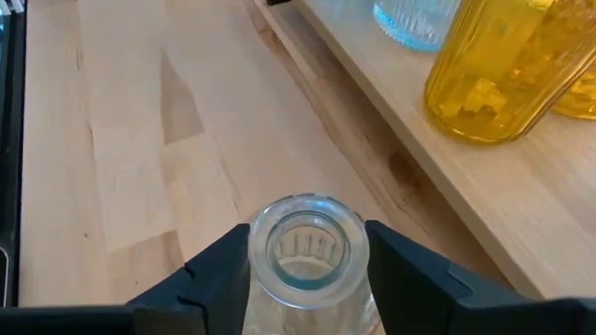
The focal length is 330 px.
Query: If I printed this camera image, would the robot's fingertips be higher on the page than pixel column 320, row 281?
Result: Yes.
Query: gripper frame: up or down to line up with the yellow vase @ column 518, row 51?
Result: Shift up.
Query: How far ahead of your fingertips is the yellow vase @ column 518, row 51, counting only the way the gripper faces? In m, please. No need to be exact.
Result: Around 0.05m forward.
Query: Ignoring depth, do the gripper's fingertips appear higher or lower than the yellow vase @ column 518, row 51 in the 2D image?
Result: In the 2D image, the gripper's fingertips appear lower than the yellow vase @ column 518, row 51.
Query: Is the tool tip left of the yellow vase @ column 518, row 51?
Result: Yes
